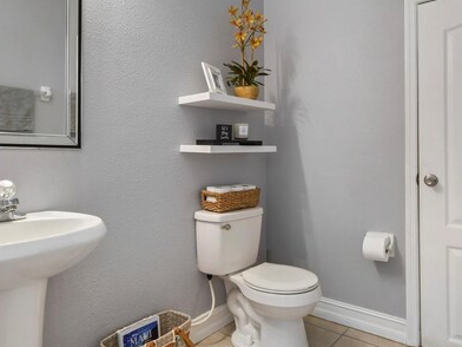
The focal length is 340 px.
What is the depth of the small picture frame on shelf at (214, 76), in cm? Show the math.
Edge pixels: (201, 62), (226, 93)
Physical span ≈ 23.4 cm
Span in the image = √((226 − 201)² + (93 − 62)²) = 40 px
Depth = focal length × physical span ÷ span in the image = 340 × 23.4 ÷ 40 = 198.9 cm
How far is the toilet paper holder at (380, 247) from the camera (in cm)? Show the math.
Edge pixels: (361, 247), (394, 247)
Physical span ≈ 19.0 cm
Span in the image = 394 − 361 = 33 px
Depth = focal length × physical span ÷ span in the image = 340 × 19.0 ÷ 33 = 195.8 cm
